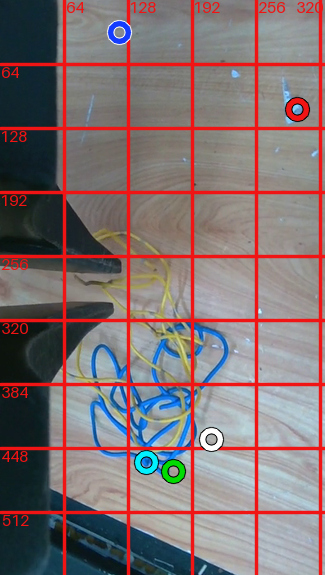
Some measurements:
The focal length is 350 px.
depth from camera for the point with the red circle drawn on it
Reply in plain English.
About 5.6 inches.
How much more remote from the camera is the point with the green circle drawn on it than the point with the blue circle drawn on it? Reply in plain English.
0.9 inches, approximately.
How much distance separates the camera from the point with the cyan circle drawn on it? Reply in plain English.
Around 7.2 inches.
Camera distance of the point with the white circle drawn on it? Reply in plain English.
6.8 inches.
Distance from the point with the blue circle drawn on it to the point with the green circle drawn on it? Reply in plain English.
I get 8.6 inches.
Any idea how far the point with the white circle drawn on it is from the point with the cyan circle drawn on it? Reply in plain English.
Estimated: 1.5 inches.
